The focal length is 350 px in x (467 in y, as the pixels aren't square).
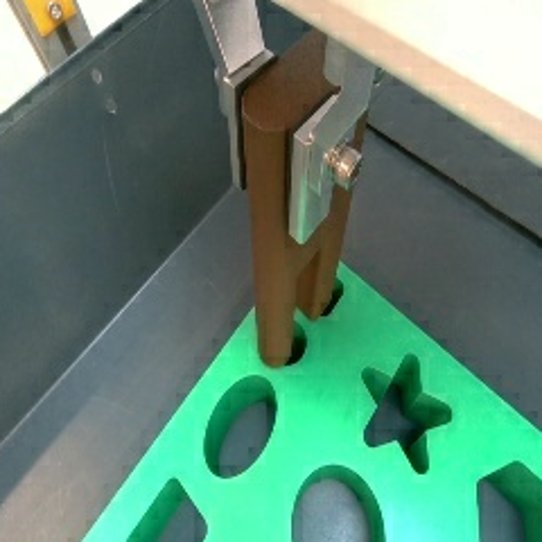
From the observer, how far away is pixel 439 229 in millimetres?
332

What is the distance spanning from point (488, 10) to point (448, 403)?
0.662ft

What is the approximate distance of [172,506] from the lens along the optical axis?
0.239 meters

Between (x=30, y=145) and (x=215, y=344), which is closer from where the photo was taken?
(x=30, y=145)

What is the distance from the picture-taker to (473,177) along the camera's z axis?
0.337 m

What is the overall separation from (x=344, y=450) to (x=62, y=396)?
0.236m

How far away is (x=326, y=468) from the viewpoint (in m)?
0.220

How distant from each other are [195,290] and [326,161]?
0.230 meters

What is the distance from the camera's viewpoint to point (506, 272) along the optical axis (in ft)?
1.018

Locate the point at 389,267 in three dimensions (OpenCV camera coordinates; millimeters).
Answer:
(107, -2, 320)

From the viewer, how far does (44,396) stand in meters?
0.294

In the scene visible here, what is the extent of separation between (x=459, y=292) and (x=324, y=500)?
17.4cm

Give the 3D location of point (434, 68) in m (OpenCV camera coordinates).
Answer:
(0.033, -0.030, 0.070)

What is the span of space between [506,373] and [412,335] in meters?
0.097

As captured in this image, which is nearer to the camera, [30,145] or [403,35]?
[403,35]

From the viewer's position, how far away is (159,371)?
0.296 meters

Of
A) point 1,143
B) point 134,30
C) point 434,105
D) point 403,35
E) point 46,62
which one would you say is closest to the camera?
point 403,35

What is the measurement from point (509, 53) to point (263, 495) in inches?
7.94

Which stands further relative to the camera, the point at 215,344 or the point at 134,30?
the point at 215,344

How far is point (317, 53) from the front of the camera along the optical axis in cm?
12.8

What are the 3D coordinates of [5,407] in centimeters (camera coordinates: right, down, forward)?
(-21.4, 8.3, 27.5)

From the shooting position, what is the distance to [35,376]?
284 millimetres

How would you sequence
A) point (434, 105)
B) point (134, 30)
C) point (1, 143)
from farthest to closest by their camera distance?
point (434, 105), point (134, 30), point (1, 143)
